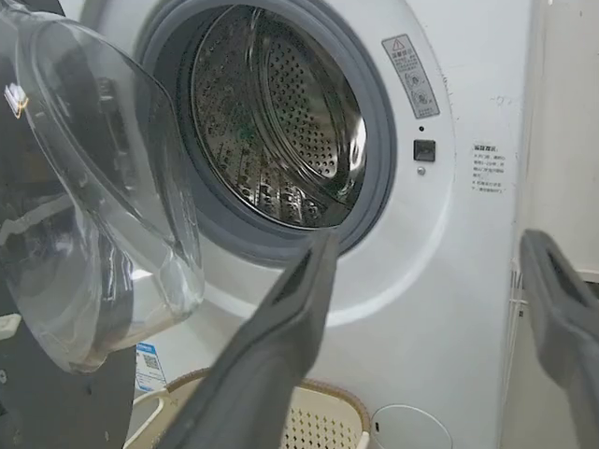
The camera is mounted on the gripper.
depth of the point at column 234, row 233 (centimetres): 64
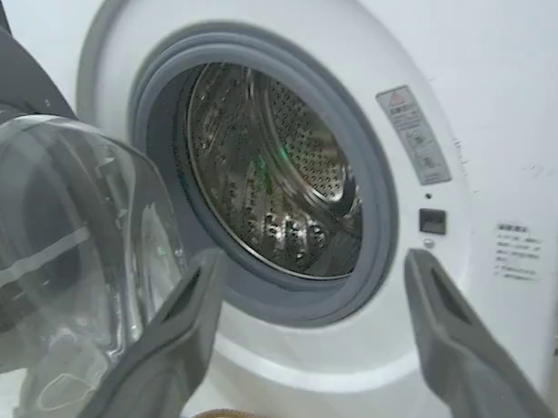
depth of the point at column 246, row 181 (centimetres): 71
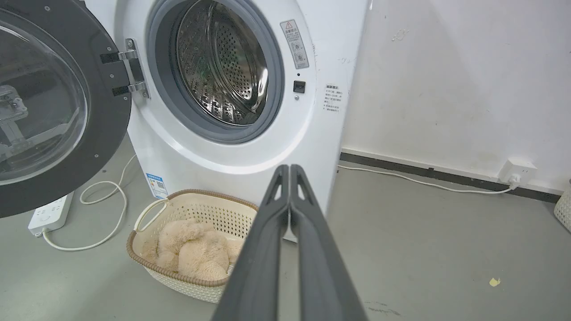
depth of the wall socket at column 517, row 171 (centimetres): 81
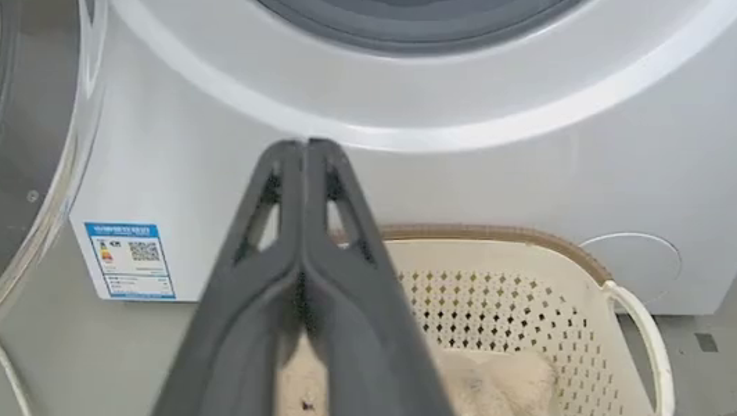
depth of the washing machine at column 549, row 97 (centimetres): 52
